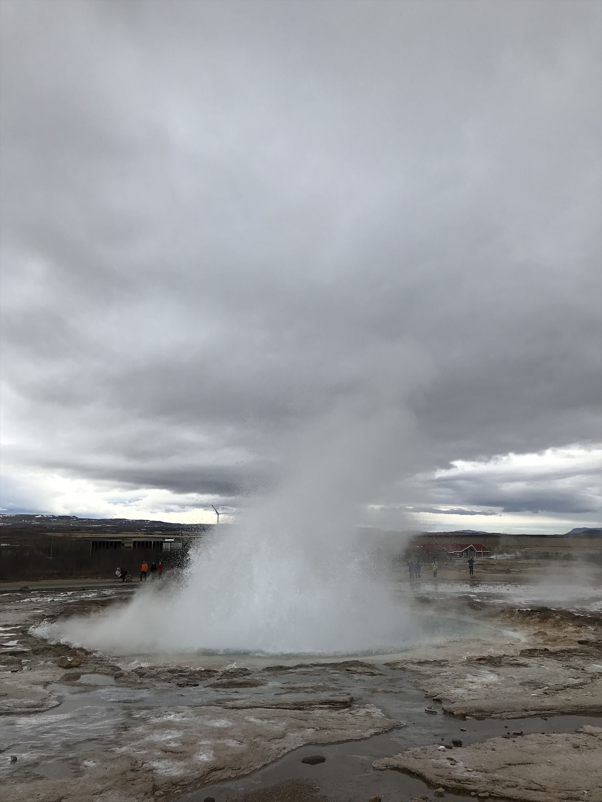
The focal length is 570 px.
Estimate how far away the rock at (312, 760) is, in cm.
636.3
